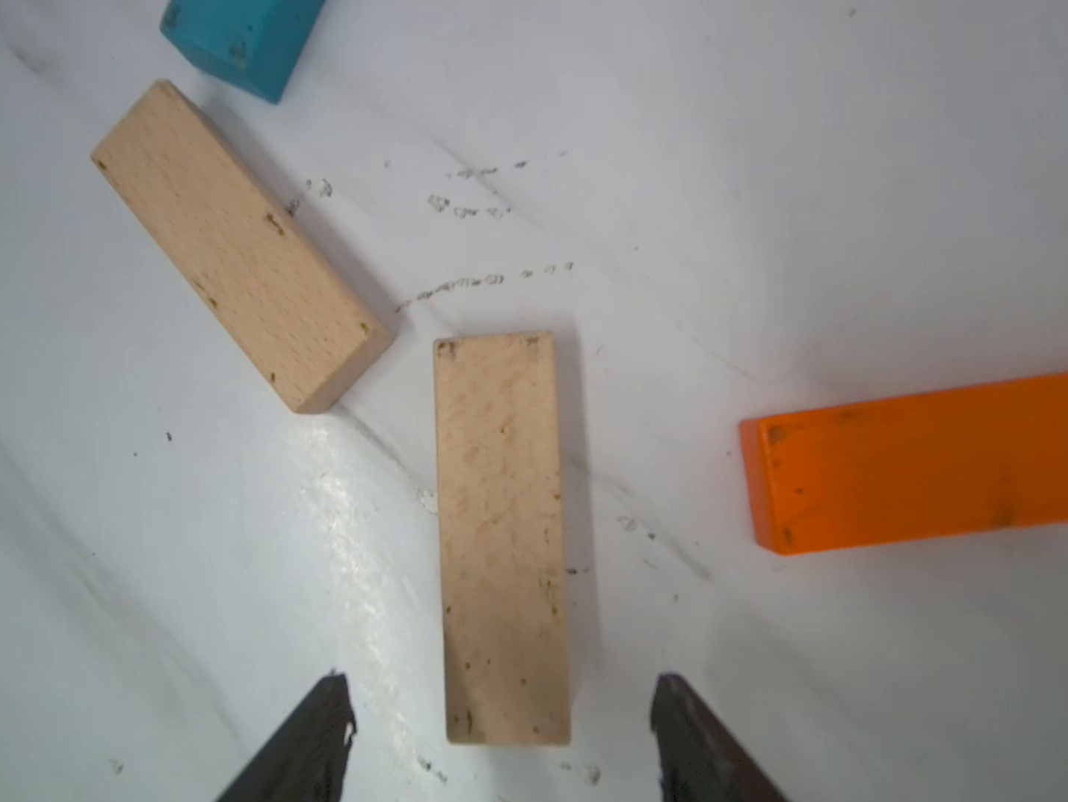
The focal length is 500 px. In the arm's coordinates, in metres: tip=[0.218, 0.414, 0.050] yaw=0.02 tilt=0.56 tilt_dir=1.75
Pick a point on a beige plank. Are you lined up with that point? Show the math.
Beige plank: at (504, 539)
Spot straight below the gripper: (508, 670)
Error right in the picture ≈ -0.001 m
Error up in the picture ≈ 0.028 m
Picture right, in the arm's axes = (cos(yaw), sin(yaw)) = (cos(0.02), sin(0.02)) = (1.000, 0.020)
Picture up, in the arm's axes = (-sin(yaw), cos(yaw)) = (-0.020, 1.000)
Move = error right × picture right + error up × picture up = -0.001 × (1.000, 0.020) + 0.028 × (-0.020, 1.000) = (-0.002, 0.028) m
New position = tip + move = (0.218, 0.414) + (-0.002, 0.028) = (0.216, 0.442) m
Distance to move = √((-0.002)² + 0.028²) = 0.028 m
Lined up (within 0.02 m)? 0.028 ≥ 0.02, so no
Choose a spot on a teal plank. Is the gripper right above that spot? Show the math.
Teal plank: at (241, 35)
Spot straight below the gripper: (508, 670)
Error right in the picture ≈ -0.068 m
Error up in the picture ≈ 0.144 m
Picture right, in the arm's axes = (cos(yaw), sin(yaw)) = (cos(0.02), sin(0.02)) = (1.000, 0.020)
Picture up, in the arm's axes = (-sin(yaw), cos(yaw)) = (-0.020, 1.000)
Move = error right × picture right + error up × picture up = -0.068 × (1.000, 0.020) + 0.144 × (-0.020, 1.000) = (-0.071, 0.143) m
New position = tip + move = (0.218, 0.414) + (-0.071, 0.143) = (0.147, 0.557) m
Distance to move = √((-0.071)² + 0.143²) = 0.160 m
Lined up (within 0.02 m)? 0.160 ≥ 0.02, so no
